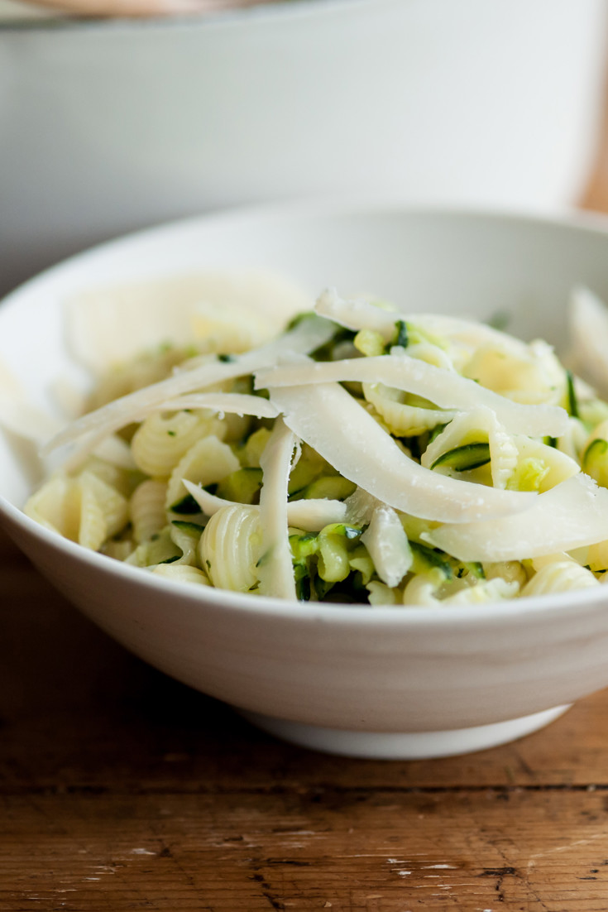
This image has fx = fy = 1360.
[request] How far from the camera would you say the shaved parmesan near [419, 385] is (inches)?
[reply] It's roughly 14 in from the lens.
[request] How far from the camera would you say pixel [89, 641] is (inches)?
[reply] It's roughly 16 in from the lens.
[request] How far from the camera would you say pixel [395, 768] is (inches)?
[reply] It's roughly 14 in from the lens.
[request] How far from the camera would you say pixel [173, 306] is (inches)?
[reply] It's roughly 18 in from the lens.
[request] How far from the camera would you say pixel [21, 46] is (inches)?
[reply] It's roughly 17 in from the lens.
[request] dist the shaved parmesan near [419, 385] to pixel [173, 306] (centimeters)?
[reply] 14 cm or so.
